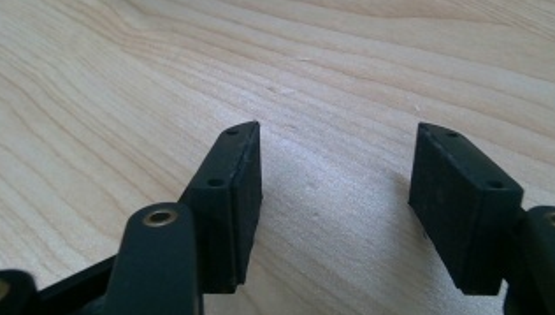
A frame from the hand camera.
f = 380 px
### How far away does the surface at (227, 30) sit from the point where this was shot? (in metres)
Close to 0.142 metres.

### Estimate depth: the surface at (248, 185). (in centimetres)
Roughly 8.3 centimetres.

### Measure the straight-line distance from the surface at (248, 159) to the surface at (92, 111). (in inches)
Around 2.9 inches.

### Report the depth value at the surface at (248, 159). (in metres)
It's roughly 0.083 metres from the lens.

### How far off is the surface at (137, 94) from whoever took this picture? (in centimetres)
Approximately 13.1 centimetres.

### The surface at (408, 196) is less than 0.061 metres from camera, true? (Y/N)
N

